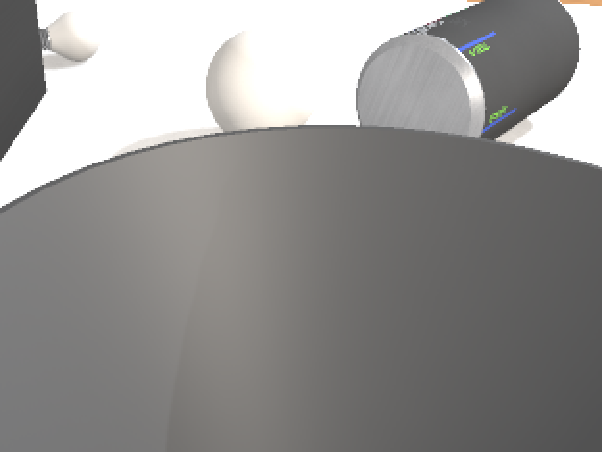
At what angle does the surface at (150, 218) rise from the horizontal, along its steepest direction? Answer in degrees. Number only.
61
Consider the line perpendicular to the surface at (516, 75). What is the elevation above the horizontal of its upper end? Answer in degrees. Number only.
24
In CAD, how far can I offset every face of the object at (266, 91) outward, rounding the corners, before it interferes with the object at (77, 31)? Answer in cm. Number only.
12
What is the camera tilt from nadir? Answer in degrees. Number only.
60
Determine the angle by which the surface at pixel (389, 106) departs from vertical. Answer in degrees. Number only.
0
